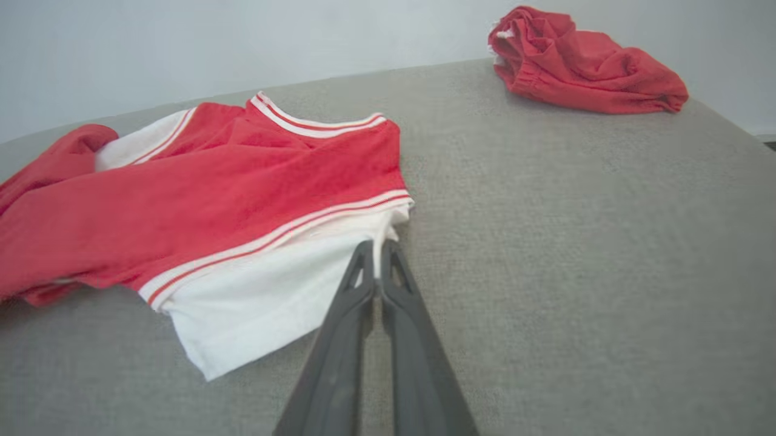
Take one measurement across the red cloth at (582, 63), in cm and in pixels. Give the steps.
Real span ~ 17.7 cm
Edges: (490, 44), (685, 86)
Span in pixels = sqrt((685 - 490)**2 + (86 - 44)**2) = 199 px
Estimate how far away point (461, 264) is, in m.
0.167
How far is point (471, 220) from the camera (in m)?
0.185
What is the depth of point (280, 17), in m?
0.478
